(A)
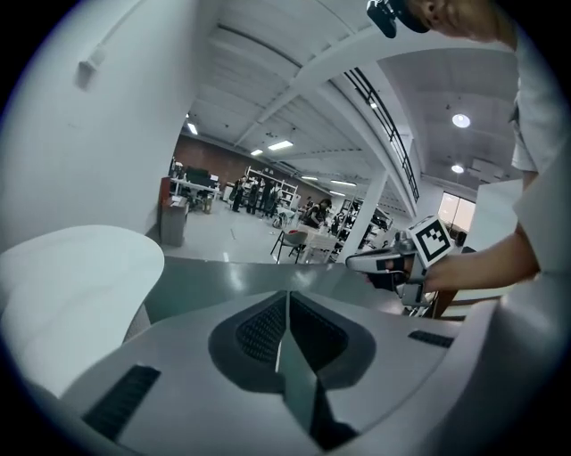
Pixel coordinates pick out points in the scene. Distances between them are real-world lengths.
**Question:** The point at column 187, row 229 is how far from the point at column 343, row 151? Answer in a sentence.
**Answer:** Between the point at column 343, row 151 and the point at column 187, row 229, the distance is 4.41 m.

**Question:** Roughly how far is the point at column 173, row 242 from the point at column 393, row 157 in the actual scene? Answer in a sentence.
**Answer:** The distance separating the point at column 173, row 242 and the point at column 393, row 157 is roughly 4.87 m.

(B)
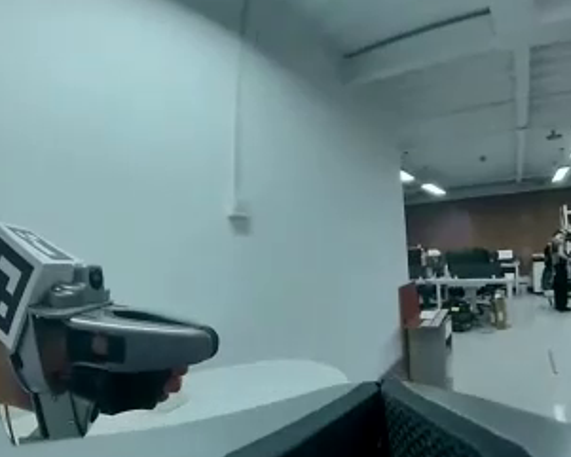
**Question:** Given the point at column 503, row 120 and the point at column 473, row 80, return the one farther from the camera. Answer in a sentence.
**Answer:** Measured from the camera, the farther of the point at column 503, row 120 and the point at column 473, row 80 is the point at column 503, row 120.

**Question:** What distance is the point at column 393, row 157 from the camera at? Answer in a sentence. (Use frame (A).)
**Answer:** The z-distance from the camera to the point at column 393, row 157 is 2.53 m.

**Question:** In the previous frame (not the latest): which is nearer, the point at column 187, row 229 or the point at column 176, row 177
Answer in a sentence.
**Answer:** Of the point at column 187, row 229 and the point at column 176, row 177, the lower depth value goes to the point at column 187, row 229.

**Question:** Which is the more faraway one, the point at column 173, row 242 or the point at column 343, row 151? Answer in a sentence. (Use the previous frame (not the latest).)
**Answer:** Of the point at column 173, row 242 and the point at column 343, row 151, the more distant from the viewpoint is the point at column 343, row 151.

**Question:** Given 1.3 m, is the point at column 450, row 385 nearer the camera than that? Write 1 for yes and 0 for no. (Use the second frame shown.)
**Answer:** 0

